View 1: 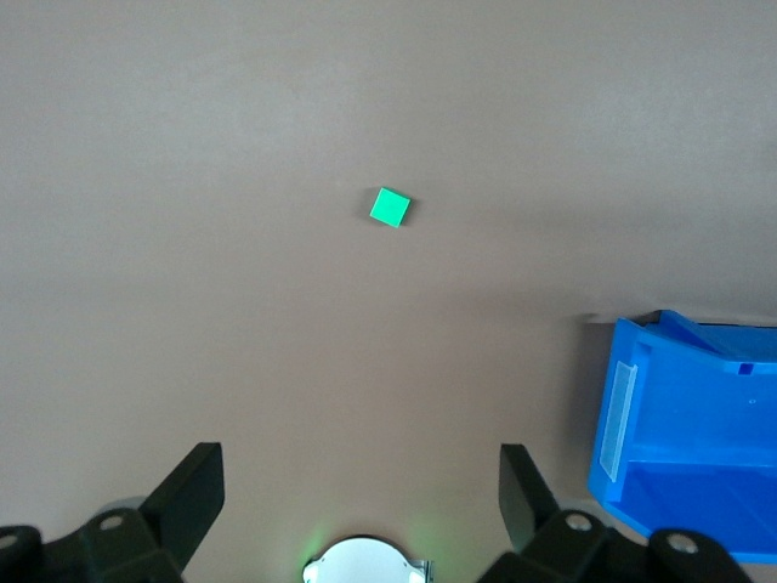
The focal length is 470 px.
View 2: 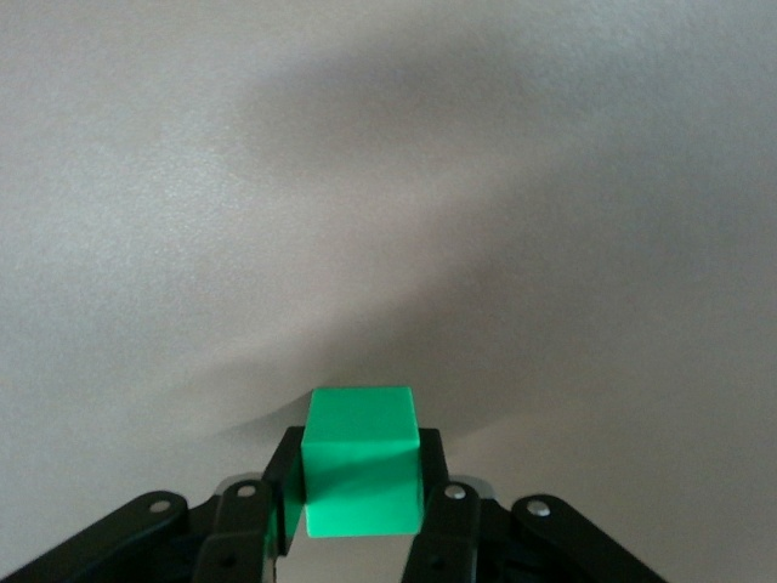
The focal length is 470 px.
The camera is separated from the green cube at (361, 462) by 139 mm.
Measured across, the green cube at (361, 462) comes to 34 mm.
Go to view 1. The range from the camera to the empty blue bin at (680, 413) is 627 mm.
